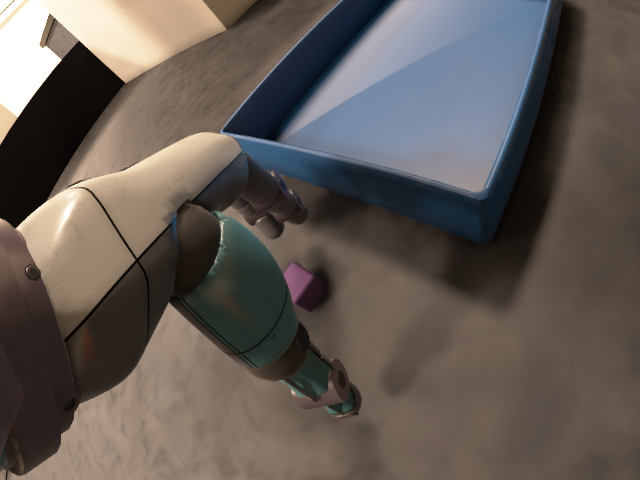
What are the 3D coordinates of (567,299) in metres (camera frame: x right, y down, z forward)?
(0.155, 0.037, 0.162)

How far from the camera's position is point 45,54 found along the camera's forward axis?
10.941 feet

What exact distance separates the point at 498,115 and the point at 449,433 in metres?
0.247

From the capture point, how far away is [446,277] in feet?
0.691

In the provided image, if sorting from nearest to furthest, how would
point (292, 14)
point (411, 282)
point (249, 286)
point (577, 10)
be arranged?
point (249, 286) → point (411, 282) → point (577, 10) → point (292, 14)

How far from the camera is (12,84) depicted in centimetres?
304.9

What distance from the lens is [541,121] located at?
0.727 ft

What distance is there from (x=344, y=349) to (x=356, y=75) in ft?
1.000

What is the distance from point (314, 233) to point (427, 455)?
195 mm

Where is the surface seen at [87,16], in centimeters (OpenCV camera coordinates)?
(-90.2, -86.7, 83.6)

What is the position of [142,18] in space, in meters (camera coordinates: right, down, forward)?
(-0.587, -0.733, 0.802)

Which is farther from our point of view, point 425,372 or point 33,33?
point 33,33

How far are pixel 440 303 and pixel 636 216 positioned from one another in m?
0.161

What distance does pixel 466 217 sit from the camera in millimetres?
185

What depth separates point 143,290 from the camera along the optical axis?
7.1 cm

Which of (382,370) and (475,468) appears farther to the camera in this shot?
(382,370)

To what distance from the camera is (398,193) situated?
0.703 ft

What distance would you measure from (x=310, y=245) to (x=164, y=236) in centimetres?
20.0

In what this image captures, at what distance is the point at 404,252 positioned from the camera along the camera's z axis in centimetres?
23.4

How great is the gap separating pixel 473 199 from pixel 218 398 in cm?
24.8

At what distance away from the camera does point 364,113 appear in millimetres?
317

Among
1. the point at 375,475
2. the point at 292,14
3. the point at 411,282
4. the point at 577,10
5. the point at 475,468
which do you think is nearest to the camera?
the point at 475,468

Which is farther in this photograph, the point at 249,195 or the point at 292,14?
the point at 292,14
